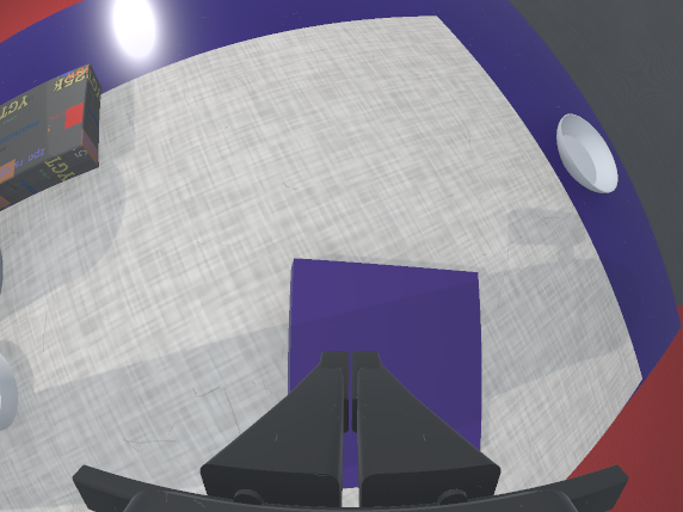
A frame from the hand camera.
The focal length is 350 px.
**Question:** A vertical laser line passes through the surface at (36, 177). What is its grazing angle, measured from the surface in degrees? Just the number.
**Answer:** 0

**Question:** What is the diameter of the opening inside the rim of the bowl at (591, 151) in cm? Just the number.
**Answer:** 9

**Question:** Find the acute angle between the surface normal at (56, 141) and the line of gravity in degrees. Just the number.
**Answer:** 0

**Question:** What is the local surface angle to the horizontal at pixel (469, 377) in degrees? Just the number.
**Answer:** 0

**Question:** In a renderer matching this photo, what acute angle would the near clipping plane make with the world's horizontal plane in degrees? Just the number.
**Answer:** 20

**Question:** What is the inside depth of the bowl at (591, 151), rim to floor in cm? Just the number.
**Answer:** 2

